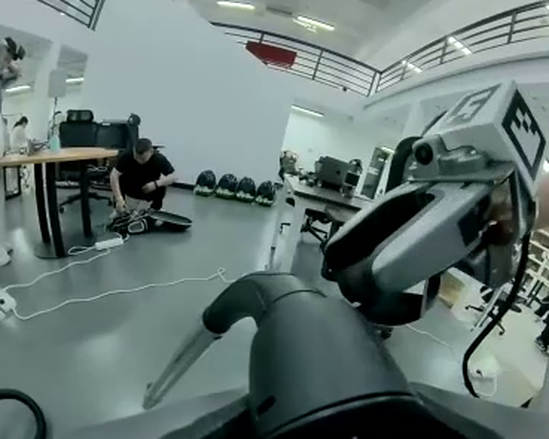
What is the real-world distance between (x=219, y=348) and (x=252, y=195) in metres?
3.320

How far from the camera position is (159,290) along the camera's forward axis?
4.572 ft

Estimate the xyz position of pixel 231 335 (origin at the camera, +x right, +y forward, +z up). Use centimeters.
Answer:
(-25.5, 111.7, -60.7)

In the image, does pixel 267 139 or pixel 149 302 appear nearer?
pixel 149 302

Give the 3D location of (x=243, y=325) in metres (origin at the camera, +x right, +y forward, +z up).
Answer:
(-0.199, 1.207, -0.591)

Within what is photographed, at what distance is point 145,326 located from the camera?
1080mm

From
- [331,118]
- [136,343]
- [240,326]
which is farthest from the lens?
[331,118]

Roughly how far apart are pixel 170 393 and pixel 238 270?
3.736 ft

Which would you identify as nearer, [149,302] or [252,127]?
[149,302]

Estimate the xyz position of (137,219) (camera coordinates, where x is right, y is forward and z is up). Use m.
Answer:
(-1.323, 2.144, 0.046)

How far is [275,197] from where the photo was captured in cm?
463.8

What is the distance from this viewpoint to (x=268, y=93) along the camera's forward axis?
4.086 meters

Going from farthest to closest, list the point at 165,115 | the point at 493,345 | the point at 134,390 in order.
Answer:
the point at 165,115 → the point at 493,345 → the point at 134,390

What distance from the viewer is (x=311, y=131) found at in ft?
21.512

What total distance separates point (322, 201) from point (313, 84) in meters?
5.436

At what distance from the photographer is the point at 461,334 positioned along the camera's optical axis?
1335 mm

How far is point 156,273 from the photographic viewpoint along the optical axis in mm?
1589

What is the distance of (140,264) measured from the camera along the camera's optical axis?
5.452ft

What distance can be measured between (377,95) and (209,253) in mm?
4809

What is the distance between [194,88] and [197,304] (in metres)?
3.871

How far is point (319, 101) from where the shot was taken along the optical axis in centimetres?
554.0

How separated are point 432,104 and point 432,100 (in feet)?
0.442

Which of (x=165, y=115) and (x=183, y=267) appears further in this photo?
(x=165, y=115)
